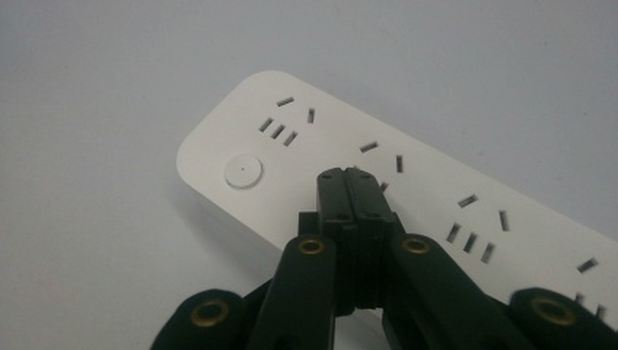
the surface at (293, 156) ↔ the round button located at (244, 172) distance - 20 mm
power strip pixel - (306, 146)
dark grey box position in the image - No dark grey box in view
